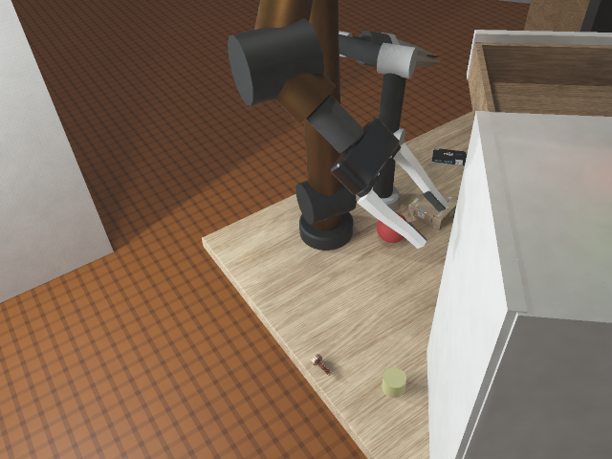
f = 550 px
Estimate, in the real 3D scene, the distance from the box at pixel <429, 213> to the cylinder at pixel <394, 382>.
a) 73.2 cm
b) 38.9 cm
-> b)
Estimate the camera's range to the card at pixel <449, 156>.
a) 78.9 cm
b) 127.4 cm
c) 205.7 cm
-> b)
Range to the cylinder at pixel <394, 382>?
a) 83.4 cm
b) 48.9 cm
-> a)
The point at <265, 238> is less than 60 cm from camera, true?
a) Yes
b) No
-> b)
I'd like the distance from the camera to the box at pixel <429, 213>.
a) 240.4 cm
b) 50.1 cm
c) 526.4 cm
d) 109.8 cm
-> d)
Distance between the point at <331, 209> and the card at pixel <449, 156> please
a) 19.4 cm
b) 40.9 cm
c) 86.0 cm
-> b)
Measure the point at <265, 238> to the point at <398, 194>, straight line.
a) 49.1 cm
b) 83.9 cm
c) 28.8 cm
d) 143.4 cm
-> c)
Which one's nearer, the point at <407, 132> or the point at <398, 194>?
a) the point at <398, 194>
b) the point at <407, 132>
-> a)
